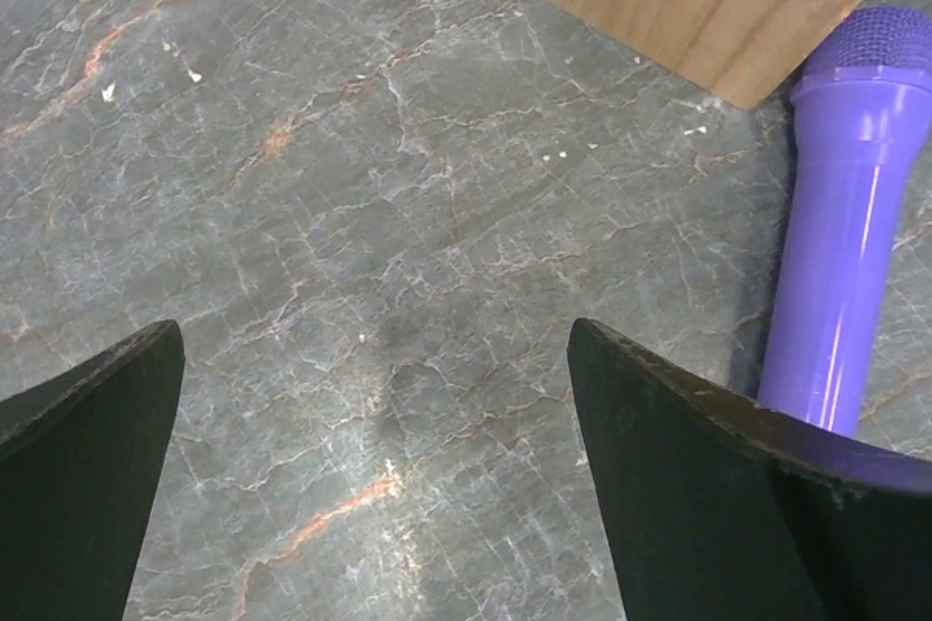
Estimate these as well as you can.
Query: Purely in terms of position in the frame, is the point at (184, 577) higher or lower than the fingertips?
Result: lower
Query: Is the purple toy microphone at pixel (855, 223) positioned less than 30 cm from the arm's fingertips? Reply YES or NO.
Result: YES
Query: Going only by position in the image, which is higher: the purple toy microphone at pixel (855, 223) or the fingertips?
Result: the purple toy microphone at pixel (855, 223)
